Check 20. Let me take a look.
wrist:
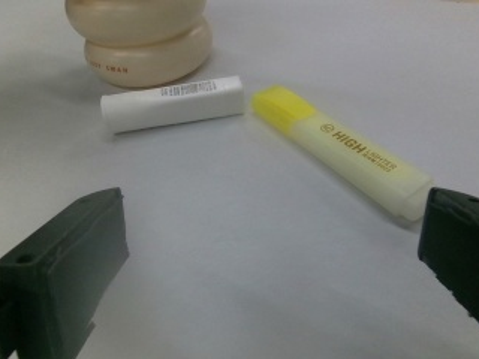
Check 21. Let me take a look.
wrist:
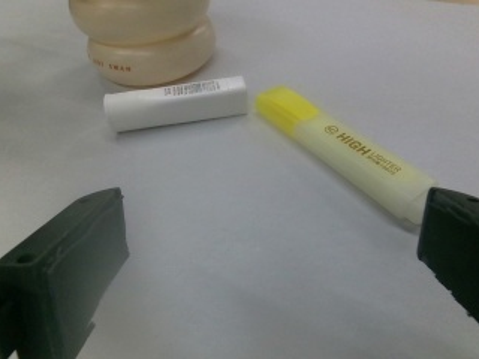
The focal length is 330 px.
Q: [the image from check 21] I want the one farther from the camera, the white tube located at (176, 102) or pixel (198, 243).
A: the white tube located at (176, 102)
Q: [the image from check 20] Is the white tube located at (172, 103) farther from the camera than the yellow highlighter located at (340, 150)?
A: yep
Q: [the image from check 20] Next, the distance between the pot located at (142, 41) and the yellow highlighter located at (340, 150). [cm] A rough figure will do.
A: 15 cm
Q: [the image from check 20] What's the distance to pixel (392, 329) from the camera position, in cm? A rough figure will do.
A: 11 cm
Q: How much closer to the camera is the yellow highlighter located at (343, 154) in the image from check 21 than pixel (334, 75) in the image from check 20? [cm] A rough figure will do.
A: 8 cm
